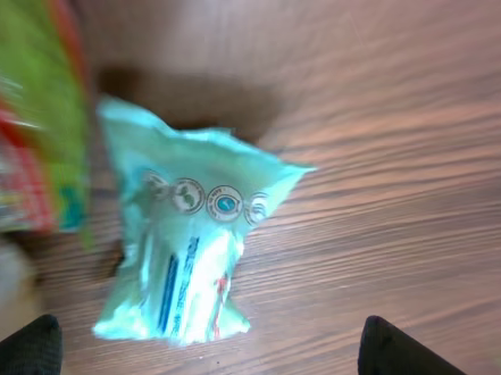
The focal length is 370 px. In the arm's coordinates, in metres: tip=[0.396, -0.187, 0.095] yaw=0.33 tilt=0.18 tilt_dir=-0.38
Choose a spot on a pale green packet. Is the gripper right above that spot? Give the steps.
Pale green packet: at (202, 185)
Spot straight below the gripper: (184, 213)
Error right in the picture ≈ 0.008 m
Error up in the picture ≈ 0.010 m
Picture right, in the arm's axes = (cos(yaw), sin(yaw)) = (cos(0.33), sin(0.33)) = (0.946, 0.324)
Picture up, in the arm's axes = (-sin(yaw), cos(yaw)) = (-0.324, 0.946)
Move = error right × picture right + error up × picture up = 0.008 × (0.946, 0.324) + 0.010 × (-0.324, 0.946) = (0.004, 0.012) m
Target = tip + move = (0.396, -0.187) + (0.004, 0.012) = (0.400, -0.175) m
Distance to move = √(0.004² + 0.012²) = 0.013 m
Lined up (within 0.02 m)? 0.013 < 0.02, so yes
